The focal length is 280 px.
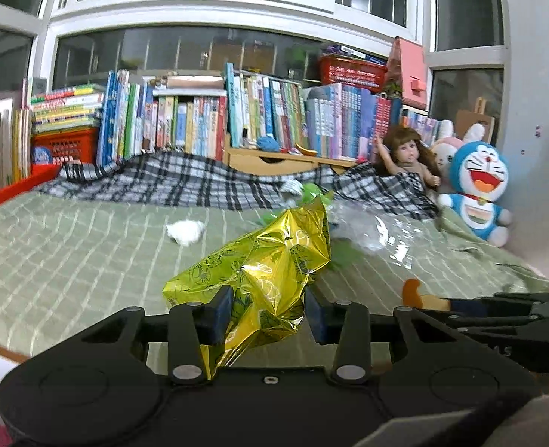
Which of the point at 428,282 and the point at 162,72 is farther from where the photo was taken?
the point at 162,72

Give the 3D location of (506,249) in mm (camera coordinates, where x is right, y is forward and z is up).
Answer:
(575, 513, -64)

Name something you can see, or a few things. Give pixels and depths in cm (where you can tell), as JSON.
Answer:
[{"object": "doll", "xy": [409, 154], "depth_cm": 68.3}, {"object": "wooden drawer box", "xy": [273, 162], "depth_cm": 75.0}, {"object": "white tissue ball", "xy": [185, 232], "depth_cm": 36.1}, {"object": "crumpled gold foil wrapper", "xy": [269, 265], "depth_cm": 15.1}, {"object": "blue plush toy", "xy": [478, 190], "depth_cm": 52.7}, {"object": "checked blanket", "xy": [183, 179]}]

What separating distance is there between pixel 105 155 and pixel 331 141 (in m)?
0.638

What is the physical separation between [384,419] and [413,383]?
0.53 inches

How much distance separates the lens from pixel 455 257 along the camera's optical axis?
43.7 cm

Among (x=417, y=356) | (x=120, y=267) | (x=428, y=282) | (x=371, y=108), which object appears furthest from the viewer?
(x=371, y=108)

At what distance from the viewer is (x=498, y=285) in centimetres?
34.2

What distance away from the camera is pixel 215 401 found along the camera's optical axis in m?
0.050

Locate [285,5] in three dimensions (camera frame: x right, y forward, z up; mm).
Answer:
(39, 712, 710)

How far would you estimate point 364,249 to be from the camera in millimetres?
406

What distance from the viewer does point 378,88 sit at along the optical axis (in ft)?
2.512

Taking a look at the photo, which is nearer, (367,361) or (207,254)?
(367,361)

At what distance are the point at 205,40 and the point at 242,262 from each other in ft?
3.249

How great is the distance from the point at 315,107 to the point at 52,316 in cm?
75.8

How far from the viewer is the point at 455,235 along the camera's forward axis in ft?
1.710

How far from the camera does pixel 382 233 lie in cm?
40.9

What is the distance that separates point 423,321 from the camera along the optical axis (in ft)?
0.267
